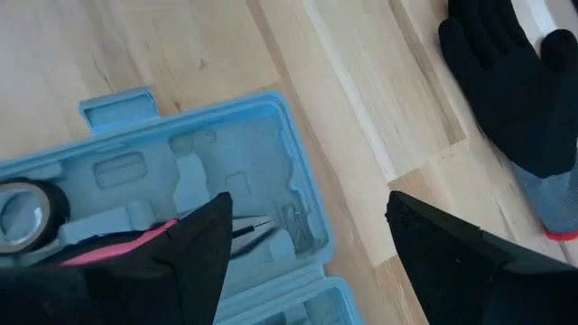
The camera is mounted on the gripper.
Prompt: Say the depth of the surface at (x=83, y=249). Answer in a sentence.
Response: It's roughly 0.17 meters from the lens.

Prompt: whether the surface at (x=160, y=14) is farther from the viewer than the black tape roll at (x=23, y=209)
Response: Yes

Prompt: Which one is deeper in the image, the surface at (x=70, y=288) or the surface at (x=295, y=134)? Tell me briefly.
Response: the surface at (x=295, y=134)

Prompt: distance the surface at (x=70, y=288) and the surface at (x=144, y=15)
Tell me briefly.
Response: Somewhere around 0.23 meters.

